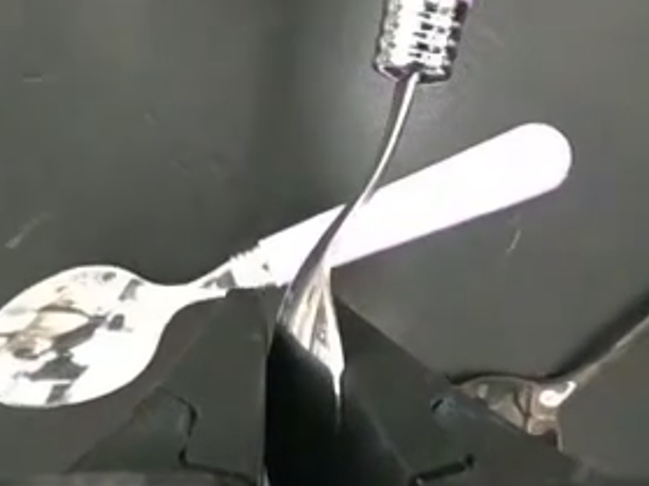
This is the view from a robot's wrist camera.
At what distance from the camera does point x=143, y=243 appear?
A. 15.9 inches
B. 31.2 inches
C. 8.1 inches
C

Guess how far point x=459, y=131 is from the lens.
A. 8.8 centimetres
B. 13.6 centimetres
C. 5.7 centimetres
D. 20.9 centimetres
D

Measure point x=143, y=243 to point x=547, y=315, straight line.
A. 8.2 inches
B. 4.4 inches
B

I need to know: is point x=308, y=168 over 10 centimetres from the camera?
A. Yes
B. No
A

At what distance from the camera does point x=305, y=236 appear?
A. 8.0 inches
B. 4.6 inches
A

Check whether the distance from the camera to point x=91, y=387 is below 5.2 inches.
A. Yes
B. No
B

